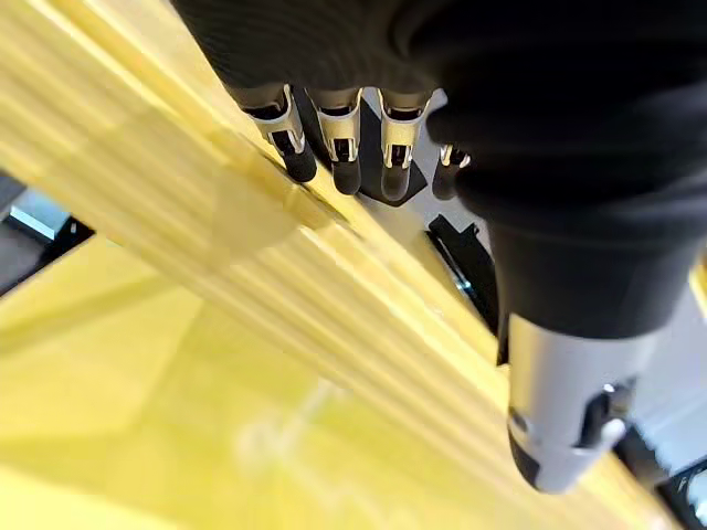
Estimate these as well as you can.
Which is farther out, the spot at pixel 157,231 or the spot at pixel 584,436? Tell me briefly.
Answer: The spot at pixel 157,231, by depth.
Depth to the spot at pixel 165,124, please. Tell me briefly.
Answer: Roughly 9.6 centimetres from the viewpoint.
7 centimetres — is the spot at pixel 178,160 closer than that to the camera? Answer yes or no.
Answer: no
